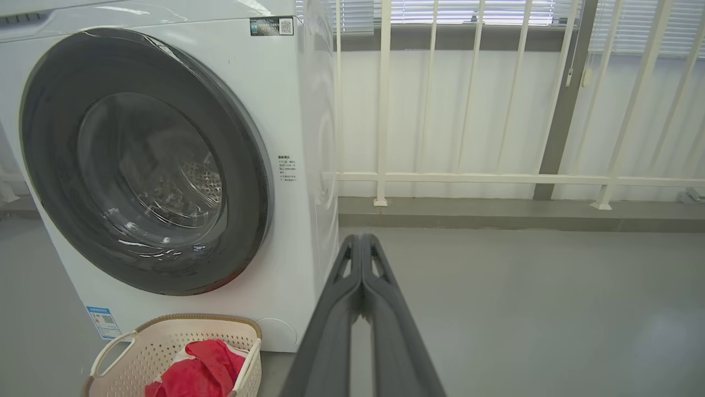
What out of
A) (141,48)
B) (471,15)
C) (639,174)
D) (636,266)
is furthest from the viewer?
(639,174)

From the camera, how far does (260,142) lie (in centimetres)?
45.9

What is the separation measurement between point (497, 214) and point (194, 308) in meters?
1.358

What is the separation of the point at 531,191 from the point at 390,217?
0.876 meters

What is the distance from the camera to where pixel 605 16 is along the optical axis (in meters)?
1.152

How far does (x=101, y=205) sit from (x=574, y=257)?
1555 millimetres

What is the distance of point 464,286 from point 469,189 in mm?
797

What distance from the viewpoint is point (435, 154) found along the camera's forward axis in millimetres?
1452

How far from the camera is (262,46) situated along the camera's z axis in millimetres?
417

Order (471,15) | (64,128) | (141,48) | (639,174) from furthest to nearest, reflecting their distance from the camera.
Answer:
(639,174) > (471,15) > (64,128) > (141,48)

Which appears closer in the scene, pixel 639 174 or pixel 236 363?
pixel 236 363

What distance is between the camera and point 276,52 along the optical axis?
419 millimetres

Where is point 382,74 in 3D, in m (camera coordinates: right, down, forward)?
(0.146, -0.667, 1.233)

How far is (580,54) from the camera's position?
124.1cm

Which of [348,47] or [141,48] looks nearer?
[141,48]

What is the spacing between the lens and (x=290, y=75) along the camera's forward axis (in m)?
0.430

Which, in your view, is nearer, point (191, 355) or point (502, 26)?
point (191, 355)

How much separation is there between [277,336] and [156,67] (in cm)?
58.5

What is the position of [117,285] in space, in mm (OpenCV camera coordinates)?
(-553, 155, 627)

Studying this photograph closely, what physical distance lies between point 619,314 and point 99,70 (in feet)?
4.562

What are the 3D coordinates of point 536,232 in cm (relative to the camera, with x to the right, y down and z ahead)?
(91.1, 6.0, 130.7)

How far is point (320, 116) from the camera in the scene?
1.919ft

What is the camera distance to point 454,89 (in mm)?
1325
